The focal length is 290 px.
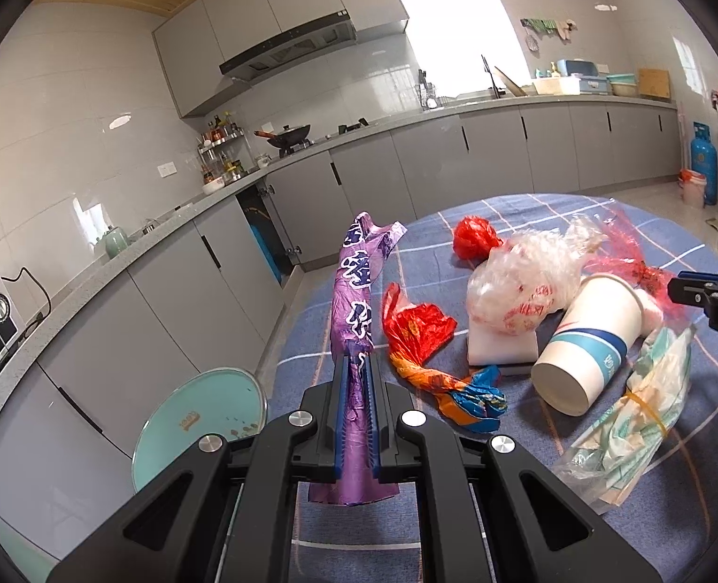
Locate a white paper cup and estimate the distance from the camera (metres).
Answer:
[589,340], 0.135 metres

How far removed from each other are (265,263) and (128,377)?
0.987 m

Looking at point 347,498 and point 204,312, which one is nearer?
point 347,498

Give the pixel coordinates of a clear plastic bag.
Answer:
[519, 279]

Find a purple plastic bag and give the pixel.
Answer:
(354, 284)

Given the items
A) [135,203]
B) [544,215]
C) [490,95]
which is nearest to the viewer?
[544,215]

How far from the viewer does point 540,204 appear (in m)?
0.408

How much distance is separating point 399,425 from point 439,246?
0.362 meters

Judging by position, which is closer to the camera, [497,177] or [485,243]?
[485,243]

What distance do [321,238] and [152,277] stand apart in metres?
1.261

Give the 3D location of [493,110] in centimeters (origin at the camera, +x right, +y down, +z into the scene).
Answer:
(81.5, -109.4, 136.1)

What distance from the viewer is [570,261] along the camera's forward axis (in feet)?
0.540

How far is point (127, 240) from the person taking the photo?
3.393ft

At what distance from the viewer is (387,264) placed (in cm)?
40.4

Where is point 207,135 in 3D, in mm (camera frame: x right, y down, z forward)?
(-1185, -1226, 1806)

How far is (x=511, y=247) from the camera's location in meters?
0.191

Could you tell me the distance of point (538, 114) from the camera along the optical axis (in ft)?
4.351

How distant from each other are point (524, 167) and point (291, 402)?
6.395 ft

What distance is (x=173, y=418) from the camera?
32.9 centimetres

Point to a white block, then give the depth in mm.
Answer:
[500,349], 194 mm

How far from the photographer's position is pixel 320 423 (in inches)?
3.06
